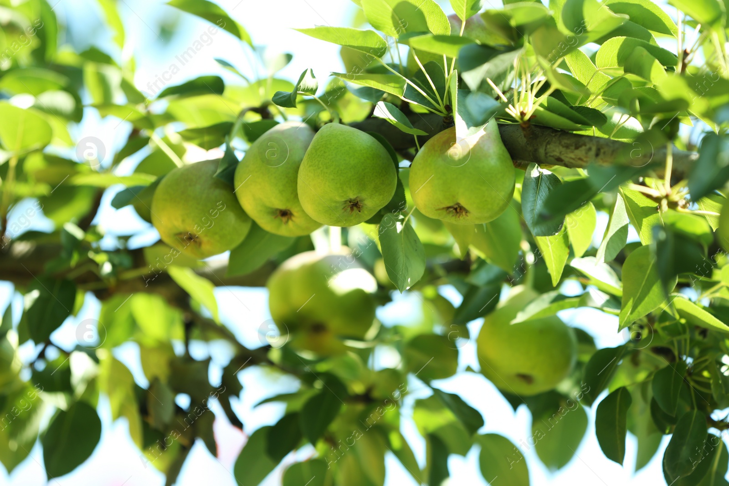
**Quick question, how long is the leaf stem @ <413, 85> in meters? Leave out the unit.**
0.052

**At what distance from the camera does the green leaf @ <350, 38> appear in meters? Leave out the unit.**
0.487

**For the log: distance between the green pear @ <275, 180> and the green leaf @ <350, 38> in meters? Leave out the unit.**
0.103

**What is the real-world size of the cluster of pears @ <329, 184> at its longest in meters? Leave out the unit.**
0.228

